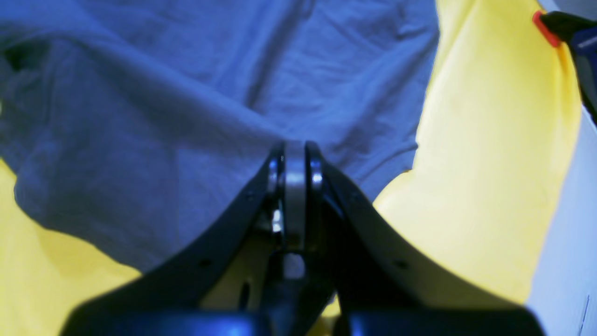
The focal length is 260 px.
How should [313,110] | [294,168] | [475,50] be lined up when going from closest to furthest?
1. [294,168]
2. [313,110]
3. [475,50]

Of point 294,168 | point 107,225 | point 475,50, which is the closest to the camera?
point 294,168

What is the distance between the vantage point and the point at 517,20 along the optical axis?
1.106 ft

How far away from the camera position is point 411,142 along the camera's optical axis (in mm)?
245

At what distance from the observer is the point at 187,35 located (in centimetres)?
18.8

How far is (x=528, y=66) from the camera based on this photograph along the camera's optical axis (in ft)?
1.087

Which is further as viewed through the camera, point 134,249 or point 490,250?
point 490,250

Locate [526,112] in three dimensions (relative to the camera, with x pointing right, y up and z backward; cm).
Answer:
(28.6, 7.0, -31.7)

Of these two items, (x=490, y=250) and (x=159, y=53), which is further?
(x=490, y=250)

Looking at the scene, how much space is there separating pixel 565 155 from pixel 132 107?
1.619 feet

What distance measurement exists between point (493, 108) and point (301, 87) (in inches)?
9.37

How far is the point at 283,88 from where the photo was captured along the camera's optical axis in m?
0.208

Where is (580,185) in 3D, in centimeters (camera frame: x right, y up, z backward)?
(37.9, -2.4, -33.7)

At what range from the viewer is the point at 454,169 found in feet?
0.857

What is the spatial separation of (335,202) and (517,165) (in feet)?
1.069

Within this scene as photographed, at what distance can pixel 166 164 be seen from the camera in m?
0.172

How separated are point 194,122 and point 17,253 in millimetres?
122

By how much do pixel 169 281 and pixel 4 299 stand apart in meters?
0.166

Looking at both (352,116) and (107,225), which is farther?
(352,116)

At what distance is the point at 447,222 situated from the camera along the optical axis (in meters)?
0.248

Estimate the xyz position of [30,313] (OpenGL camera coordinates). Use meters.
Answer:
(-0.149, -0.081, -0.138)

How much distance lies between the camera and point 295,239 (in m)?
0.097

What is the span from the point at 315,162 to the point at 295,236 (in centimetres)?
2.9
